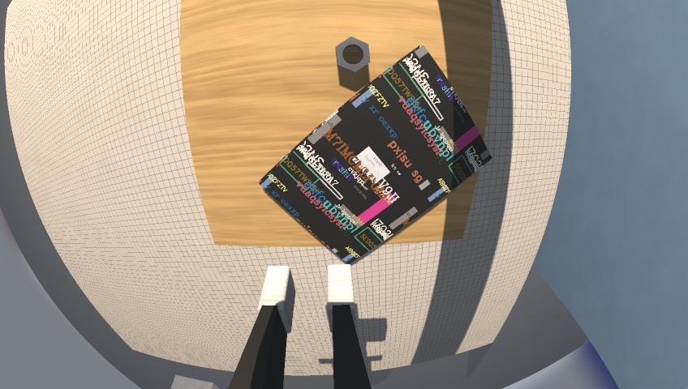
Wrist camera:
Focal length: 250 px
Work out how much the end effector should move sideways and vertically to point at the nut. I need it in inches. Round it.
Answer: 1 right, 4 up
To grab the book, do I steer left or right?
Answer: right
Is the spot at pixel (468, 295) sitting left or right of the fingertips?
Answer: right
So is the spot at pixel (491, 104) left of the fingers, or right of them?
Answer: right
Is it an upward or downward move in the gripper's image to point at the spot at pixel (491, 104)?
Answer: up
